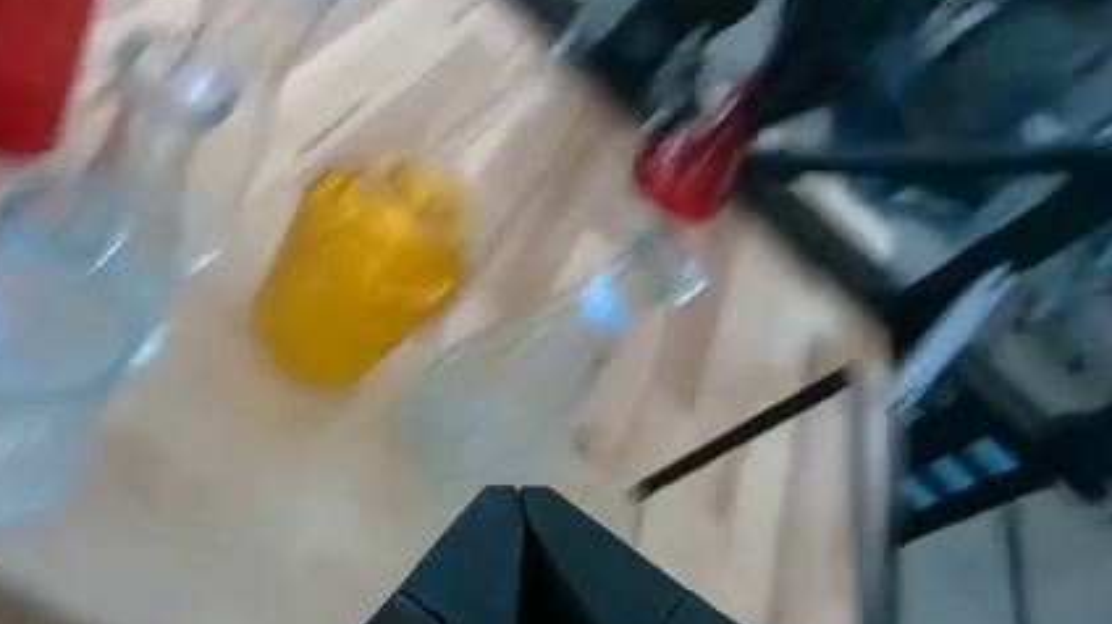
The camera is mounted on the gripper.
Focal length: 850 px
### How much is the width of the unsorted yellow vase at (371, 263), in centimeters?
I'd put it at 7 cm.

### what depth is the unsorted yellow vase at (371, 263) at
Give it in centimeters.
Roughly 32 cm from the viewpoint.

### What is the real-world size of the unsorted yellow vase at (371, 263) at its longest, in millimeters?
I'd put the unsorted yellow vase at (371, 263) at 106 mm.

